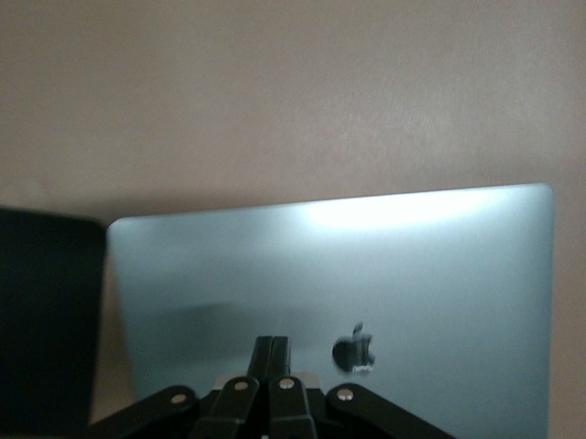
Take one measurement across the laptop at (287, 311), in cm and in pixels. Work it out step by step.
Real size ≈ 30.3 cm
Edge pixels: (122, 311), (549, 311)
Apparent size = 549 − 122 = 427 px
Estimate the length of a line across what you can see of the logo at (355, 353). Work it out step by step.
Real size ≈ 2.9 cm
Edge pixels: (339, 367), (370, 342)
Apparent size = √((370 − 339)² + (367 − 342)²) = 40 px
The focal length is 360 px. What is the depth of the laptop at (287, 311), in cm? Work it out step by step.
Distance = focal length × real size / apparent size = 360 × 30.3 / 427 = 25.5 cm
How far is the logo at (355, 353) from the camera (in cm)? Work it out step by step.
Distance = focal length × real size / apparent size = 360 × 2.9 / 40 = 26.1 cm
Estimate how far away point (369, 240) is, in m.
0.24
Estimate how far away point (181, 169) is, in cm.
23.0
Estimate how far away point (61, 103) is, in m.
0.22
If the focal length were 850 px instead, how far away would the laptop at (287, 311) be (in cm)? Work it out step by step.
Distance = focal length × real size / apparent size = 850 × 30.3 / 427 = 60.3 cm
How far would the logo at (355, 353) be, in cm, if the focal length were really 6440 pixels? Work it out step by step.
Distance = focal length × real size / apparent size = 6440 × 2.9 / 40 = 466.9 cm
